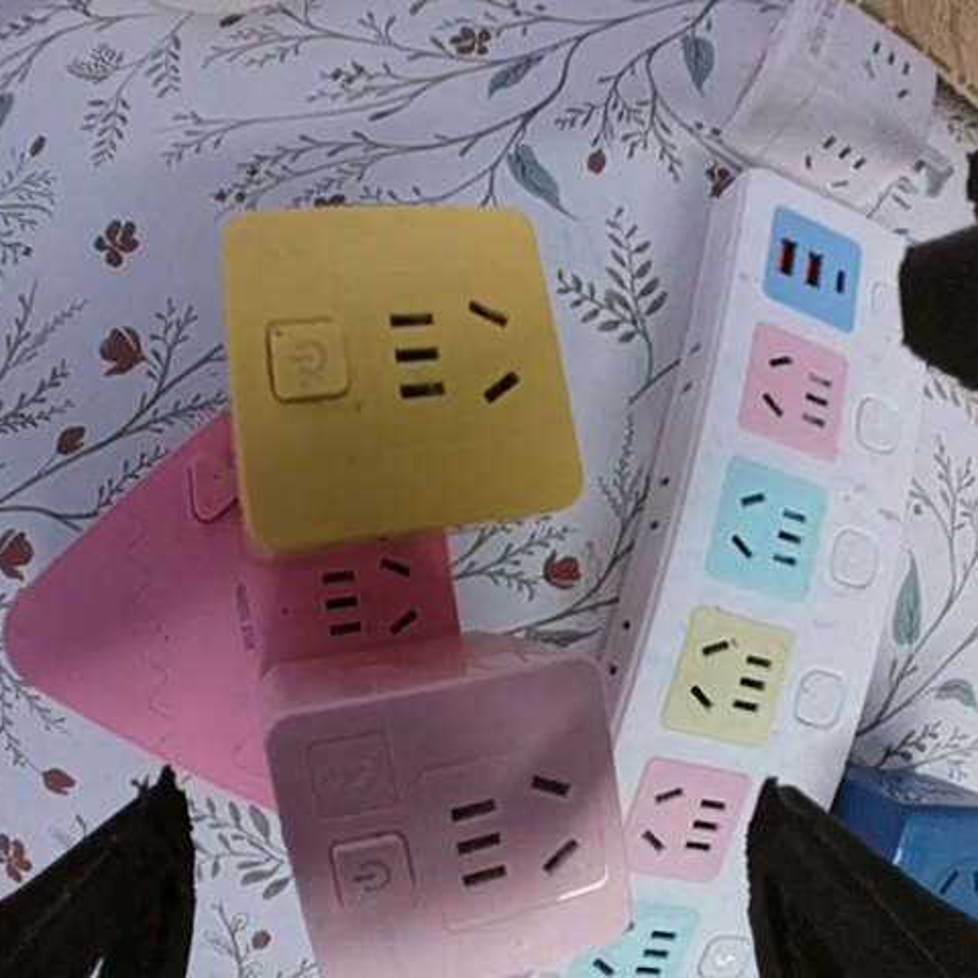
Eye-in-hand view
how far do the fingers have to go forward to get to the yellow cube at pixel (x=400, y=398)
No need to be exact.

Approx. 0.05 m.

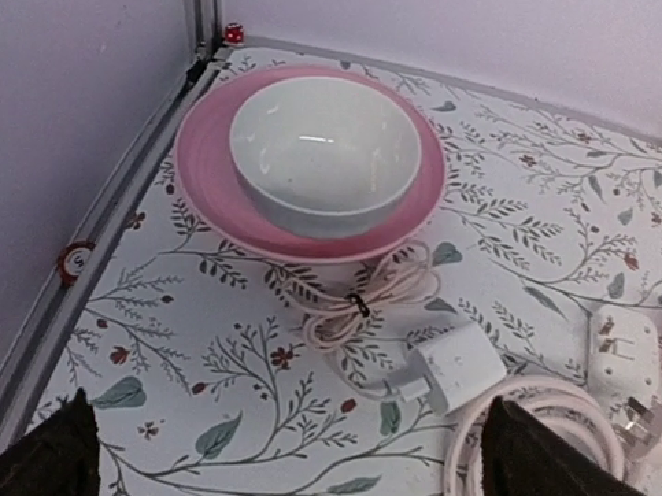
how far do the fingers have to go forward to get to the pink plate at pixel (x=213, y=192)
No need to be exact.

Approx. 0.22 m.

